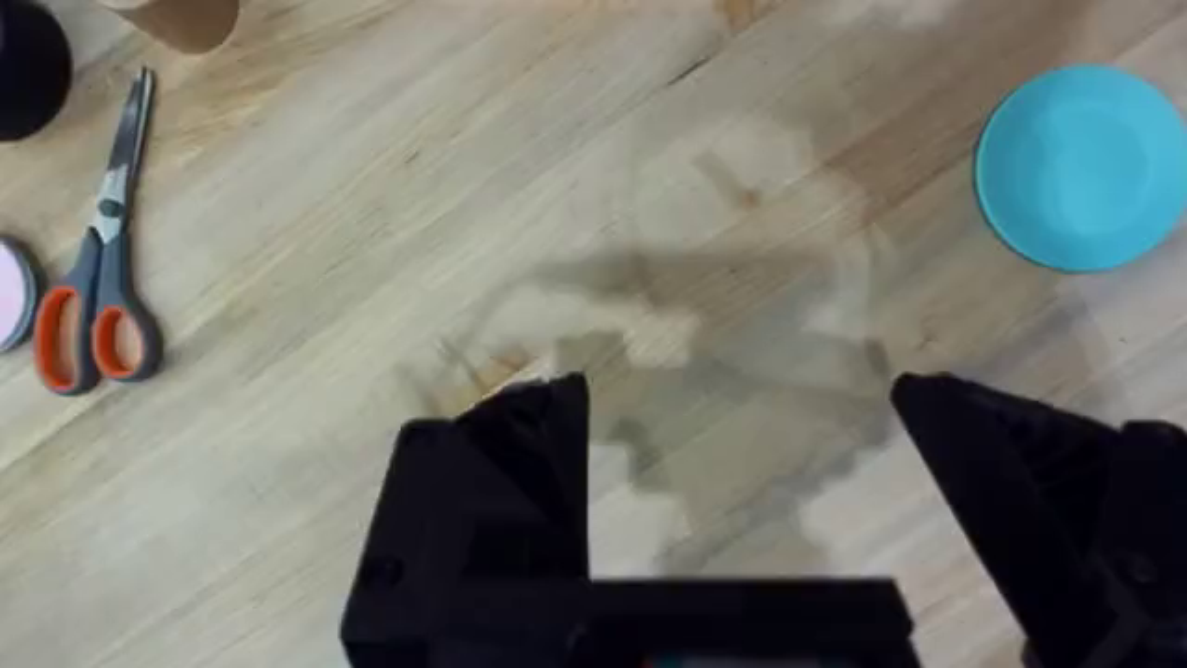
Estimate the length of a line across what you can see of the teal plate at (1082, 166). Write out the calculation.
Real size ~ 11.6 cm
Edge pixels: (1080, 65), (1080, 271)
Size in pixels = 271 - 65 = 206 px
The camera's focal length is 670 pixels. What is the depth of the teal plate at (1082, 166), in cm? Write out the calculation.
Distance from the camera = focal length * real size / size in pixels = 670 * 11.6 / 206 = 37.7 cm
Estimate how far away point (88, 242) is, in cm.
42.4
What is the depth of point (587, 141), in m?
0.408
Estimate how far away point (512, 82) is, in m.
0.412
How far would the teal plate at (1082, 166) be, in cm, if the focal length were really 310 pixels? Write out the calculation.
Distance from the camera = focal length * real size / size in pixels = 310 * 11.6 / 206 = 17.5 cm
